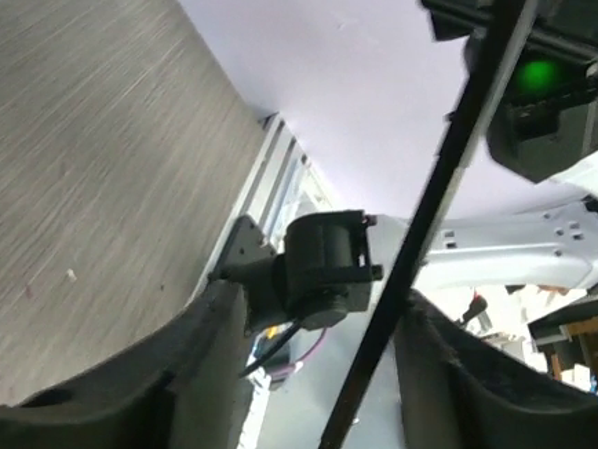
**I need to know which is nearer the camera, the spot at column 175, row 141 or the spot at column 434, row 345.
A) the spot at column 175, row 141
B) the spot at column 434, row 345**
B

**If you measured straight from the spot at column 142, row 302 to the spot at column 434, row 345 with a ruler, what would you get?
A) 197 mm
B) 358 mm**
B

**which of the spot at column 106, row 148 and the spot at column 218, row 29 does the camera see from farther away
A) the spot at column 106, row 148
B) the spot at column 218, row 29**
B

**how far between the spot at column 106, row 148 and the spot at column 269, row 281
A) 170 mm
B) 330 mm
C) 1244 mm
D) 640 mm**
A

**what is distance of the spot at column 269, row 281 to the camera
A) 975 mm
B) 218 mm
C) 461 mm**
C

